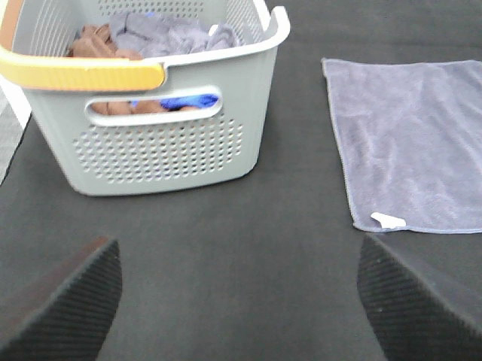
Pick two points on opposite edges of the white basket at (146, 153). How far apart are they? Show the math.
Actual size ≈ 21.9 cm
Opposite edges: (27, 97), (267, 97)
Size in pixels = 267 - 27 = 240 px
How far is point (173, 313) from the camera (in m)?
0.357
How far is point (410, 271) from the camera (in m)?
0.088
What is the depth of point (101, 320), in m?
0.096
